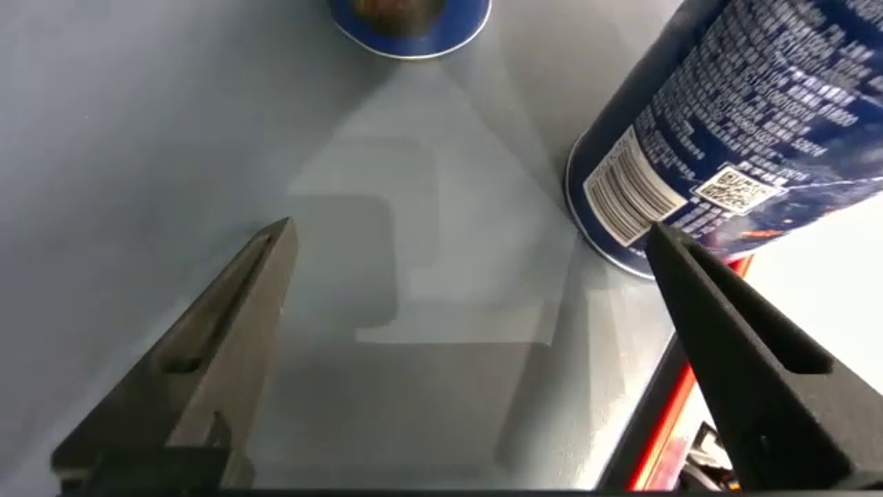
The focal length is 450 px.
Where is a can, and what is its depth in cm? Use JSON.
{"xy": [409, 29], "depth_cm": 16.2}
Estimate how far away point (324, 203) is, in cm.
15.0
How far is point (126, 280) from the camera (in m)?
0.14
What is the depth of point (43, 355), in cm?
13.0
